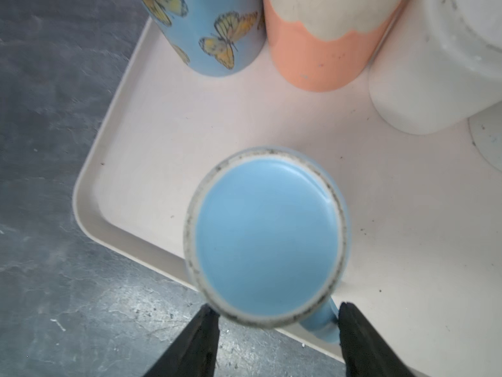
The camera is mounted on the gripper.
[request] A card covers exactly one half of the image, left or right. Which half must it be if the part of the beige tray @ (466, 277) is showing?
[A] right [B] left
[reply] B
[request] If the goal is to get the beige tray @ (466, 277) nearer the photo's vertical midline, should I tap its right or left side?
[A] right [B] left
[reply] A
